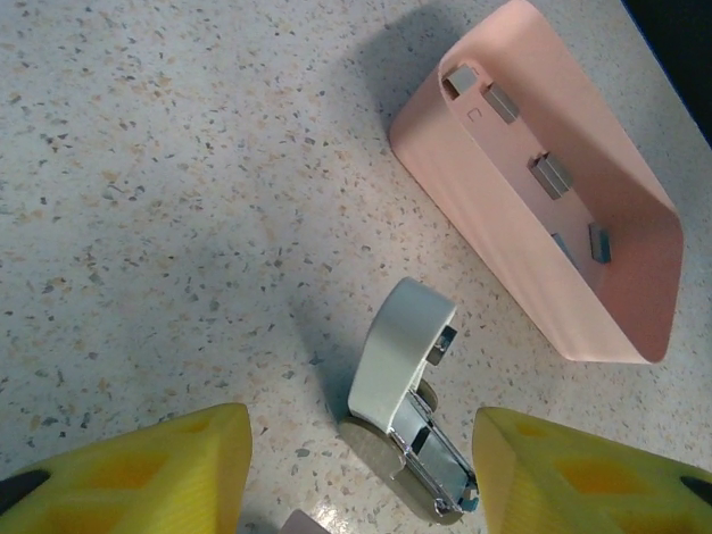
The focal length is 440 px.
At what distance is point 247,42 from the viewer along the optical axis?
186mm

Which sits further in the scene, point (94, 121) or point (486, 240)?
point (486, 240)

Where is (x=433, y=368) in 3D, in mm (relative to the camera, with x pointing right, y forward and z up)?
(34, 192, -44)

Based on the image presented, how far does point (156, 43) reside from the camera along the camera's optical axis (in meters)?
0.163

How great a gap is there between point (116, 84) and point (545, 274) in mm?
190

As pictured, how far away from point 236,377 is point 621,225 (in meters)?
0.273

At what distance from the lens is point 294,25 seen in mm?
203

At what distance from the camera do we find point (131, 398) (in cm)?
12.7

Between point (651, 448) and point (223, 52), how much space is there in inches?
12.62

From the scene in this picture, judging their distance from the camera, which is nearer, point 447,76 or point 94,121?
point 94,121

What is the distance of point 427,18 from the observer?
0.870 ft

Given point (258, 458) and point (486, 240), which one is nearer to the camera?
point (258, 458)

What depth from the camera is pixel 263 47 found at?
0.190 meters

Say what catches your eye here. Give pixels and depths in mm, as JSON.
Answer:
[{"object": "staples", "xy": [551, 175], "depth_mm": 279}, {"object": "open stapler", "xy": [400, 359], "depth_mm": 106}, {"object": "pink tray", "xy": [480, 211], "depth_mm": 203}]

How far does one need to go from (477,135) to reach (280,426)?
194 millimetres

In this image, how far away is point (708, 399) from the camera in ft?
1.068

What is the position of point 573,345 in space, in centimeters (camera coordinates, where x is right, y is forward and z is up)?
(11.3, 22.8, -4.1)

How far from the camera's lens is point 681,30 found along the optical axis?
1.640 feet
